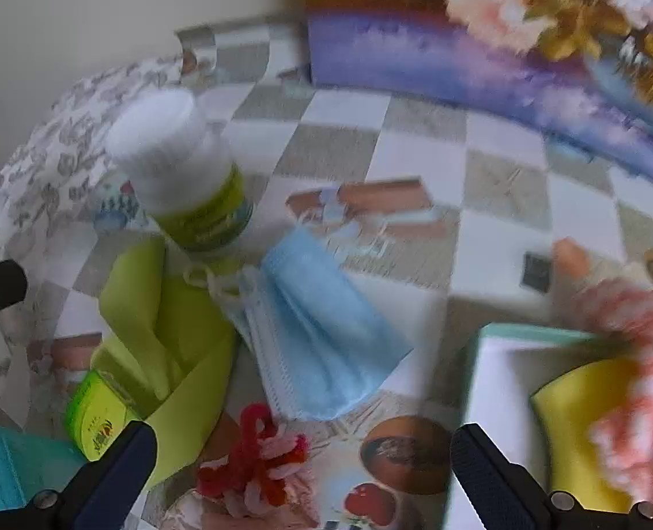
- Measure how far the spot at (475, 382) and the yellow sponge at (582, 415) are from each other.
- 5.7 cm
- Measure how far the spot at (181, 384) and the teal-rimmed white tray at (495, 368) are from each other.
- 16.3 cm
- Measure how far the red-and-pink yarn tuft at (259, 456) and the spot at (280, 72) are from each other.
- 34.0 cm
- Measure how far the spot at (543, 311) and the spot at (558, 277) are from each other.
- 2.8 cm
- Measure how far the spot at (66, 366) and the spot at (450, 68) are from each other.
- 37.5 cm
